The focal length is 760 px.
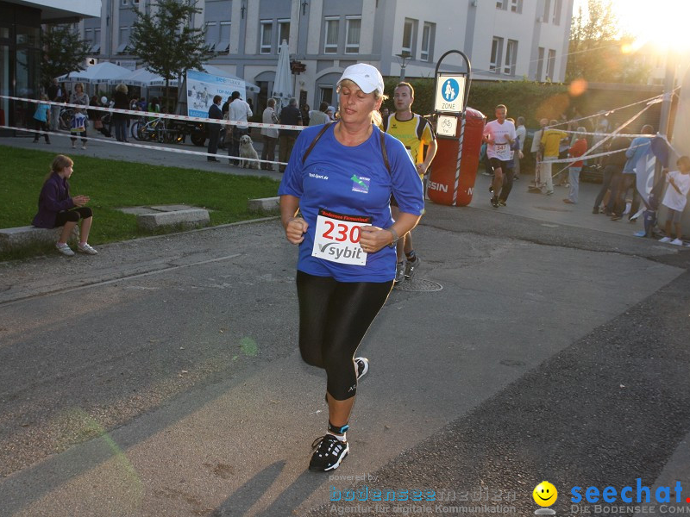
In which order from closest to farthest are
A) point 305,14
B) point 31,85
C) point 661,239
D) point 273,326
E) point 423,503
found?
point 423,503
point 273,326
point 661,239
point 31,85
point 305,14

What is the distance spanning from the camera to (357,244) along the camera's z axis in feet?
12.0

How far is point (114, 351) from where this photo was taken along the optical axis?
543 centimetres

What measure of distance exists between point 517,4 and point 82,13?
95.5 feet

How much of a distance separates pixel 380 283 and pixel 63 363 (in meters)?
2.54

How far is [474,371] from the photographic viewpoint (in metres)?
5.41

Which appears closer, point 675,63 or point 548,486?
point 548,486

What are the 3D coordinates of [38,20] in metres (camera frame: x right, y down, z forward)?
(-10.12, -7.87, 25.12)

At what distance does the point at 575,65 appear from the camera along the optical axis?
191 ft

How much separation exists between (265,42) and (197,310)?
4101 centimetres

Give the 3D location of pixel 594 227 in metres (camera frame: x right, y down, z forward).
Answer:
(4.60, -0.58, 14.02)

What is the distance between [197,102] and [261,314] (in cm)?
2329

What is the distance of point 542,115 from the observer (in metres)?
30.2

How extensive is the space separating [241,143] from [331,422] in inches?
647

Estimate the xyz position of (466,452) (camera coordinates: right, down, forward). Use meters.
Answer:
(0.65, 1.04, 4.06)

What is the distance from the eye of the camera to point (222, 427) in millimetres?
4230

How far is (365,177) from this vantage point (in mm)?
3729

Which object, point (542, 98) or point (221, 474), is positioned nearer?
point (221, 474)

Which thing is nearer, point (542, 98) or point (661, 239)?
point (661, 239)

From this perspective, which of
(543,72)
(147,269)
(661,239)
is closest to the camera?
(147,269)

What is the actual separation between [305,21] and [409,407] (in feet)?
133

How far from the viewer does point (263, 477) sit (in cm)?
369

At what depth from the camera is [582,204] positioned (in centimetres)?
1816
